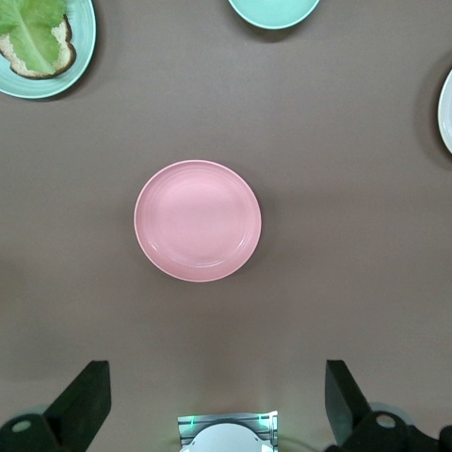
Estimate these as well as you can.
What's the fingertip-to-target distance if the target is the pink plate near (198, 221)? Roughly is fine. 44 cm
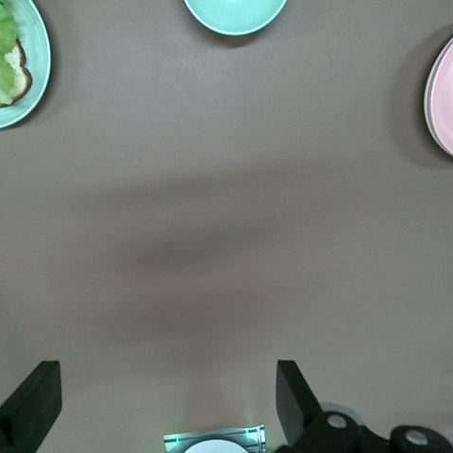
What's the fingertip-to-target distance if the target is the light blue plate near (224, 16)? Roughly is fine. 45 cm
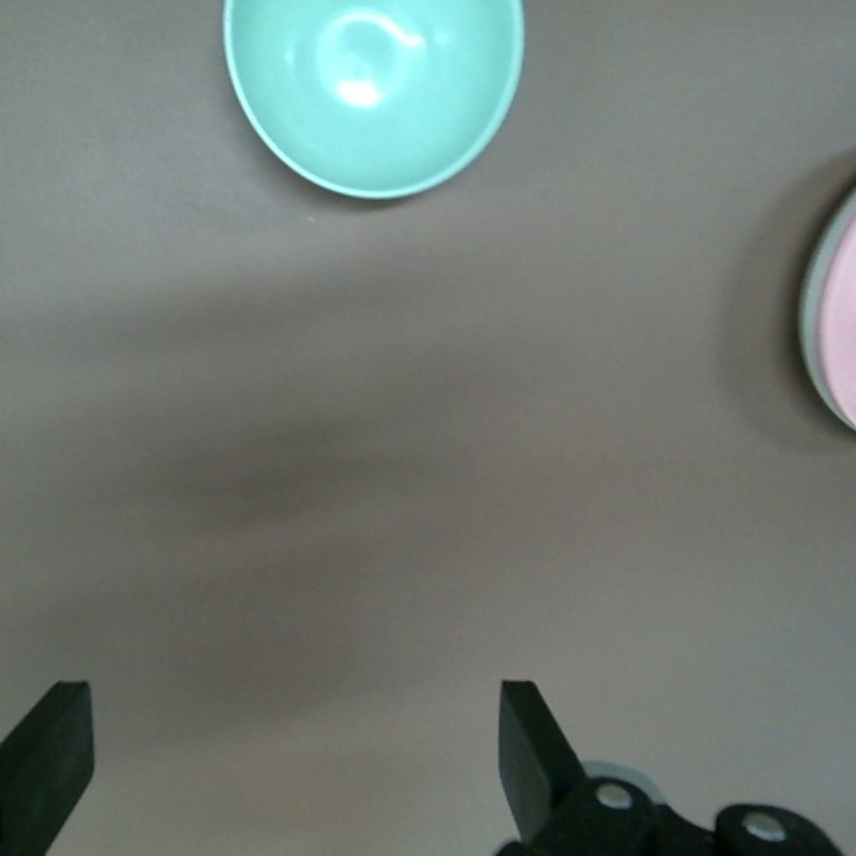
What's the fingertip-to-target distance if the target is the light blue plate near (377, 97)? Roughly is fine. 30 cm
